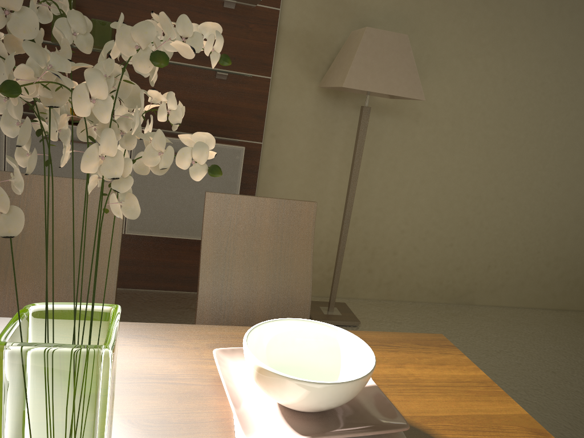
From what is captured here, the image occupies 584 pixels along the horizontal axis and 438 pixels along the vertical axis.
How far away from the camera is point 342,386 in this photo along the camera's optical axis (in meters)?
0.78

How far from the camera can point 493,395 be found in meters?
1.04

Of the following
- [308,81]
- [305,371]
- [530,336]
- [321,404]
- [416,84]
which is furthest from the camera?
[530,336]

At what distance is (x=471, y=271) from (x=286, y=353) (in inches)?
127

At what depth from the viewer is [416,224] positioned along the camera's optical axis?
3.66 metres

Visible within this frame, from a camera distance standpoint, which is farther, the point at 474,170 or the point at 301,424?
the point at 474,170

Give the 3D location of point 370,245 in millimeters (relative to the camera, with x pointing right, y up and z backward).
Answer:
(566, -190, -3623)

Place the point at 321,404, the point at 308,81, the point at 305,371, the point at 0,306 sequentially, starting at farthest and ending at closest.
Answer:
the point at 308,81 > the point at 0,306 > the point at 305,371 > the point at 321,404

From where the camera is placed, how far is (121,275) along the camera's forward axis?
128 inches

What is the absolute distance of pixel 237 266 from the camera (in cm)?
153

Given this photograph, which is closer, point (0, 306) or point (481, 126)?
point (0, 306)

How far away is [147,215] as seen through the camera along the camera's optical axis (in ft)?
9.33

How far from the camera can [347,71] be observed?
277 cm

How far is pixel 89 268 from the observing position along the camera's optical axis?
142cm

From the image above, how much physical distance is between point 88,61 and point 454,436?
9.17ft

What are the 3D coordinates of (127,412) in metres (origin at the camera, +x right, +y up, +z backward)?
(-0.26, -0.31, -0.81)

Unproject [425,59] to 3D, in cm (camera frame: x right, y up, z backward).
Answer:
(89, 107, -337)

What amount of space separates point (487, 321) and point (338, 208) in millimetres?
1372

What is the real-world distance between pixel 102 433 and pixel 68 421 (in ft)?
0.12

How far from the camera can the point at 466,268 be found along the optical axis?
385 cm

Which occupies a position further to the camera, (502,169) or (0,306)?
(502,169)

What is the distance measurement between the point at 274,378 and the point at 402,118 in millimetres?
2919

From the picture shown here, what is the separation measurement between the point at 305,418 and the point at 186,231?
85.8 inches
